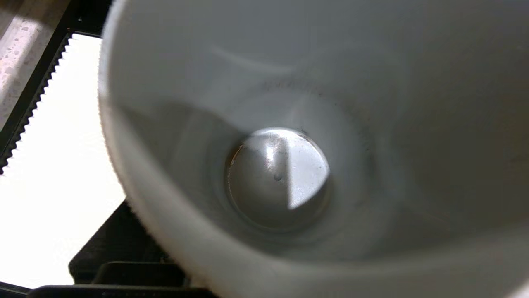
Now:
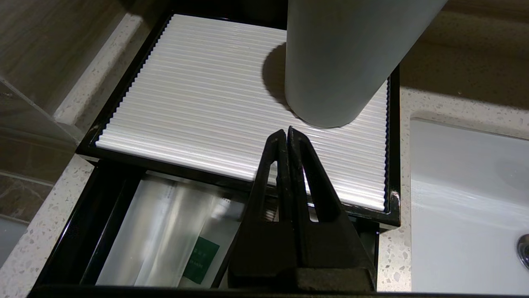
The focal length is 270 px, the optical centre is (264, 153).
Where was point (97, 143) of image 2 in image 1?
out of view
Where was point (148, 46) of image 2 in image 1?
[33, 94]
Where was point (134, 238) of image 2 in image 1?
out of view
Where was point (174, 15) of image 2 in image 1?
[73, 36]
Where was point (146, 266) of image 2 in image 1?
out of view
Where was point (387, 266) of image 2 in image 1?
out of view
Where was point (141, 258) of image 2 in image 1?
out of view
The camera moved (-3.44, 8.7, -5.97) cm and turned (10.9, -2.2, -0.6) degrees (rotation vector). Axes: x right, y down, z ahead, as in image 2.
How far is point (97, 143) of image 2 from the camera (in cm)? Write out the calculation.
Match in image 1: out of view, so can't triangulate
Estimated depth ≈ 18.9 cm
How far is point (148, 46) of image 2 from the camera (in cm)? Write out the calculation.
Match in image 1: (33, 94)
Lens distortion: small
Without the rotation = (33, 94) rotated by (-10.9, 2.2, 0.6) degrees = (56, 145)
Disparity in y = 145 − 46 = 99 px
Pixels from centre = 145 − 153 = -8 px
Depth = (focal length × move down − pixels from centre × move ahead) ÷ disparity = (270 × 8.7 − (-8) × (-5.97)) ÷ 99 = (2349 − 47.76) ÷ 99 = 2301.24 ÷ 99 = 23.2 cm
